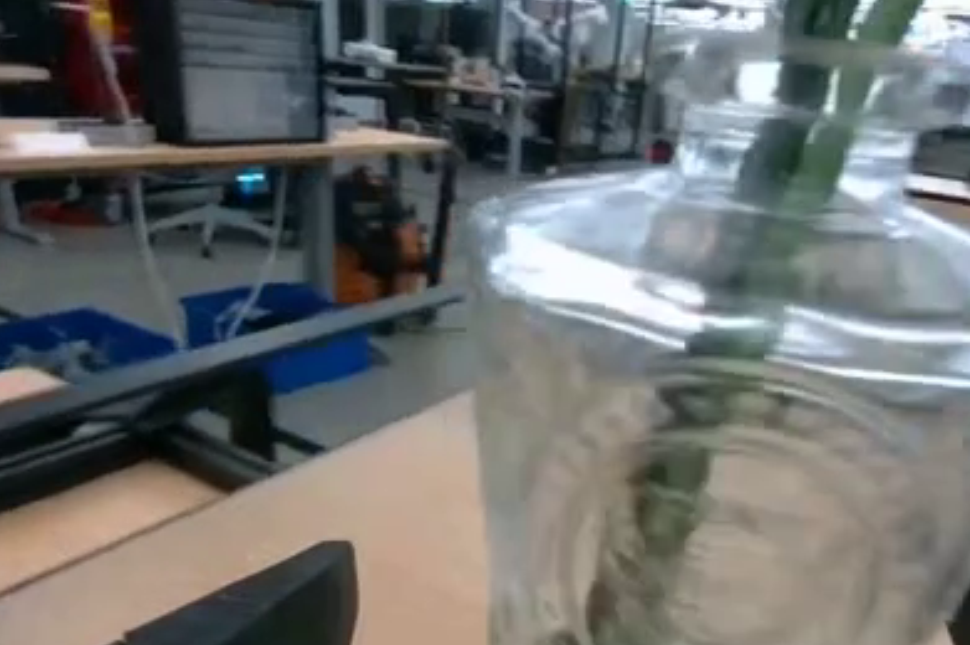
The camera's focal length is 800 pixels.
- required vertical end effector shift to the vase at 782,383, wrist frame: 37 mm up
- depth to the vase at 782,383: 66 mm
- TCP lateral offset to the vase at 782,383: 7 mm right
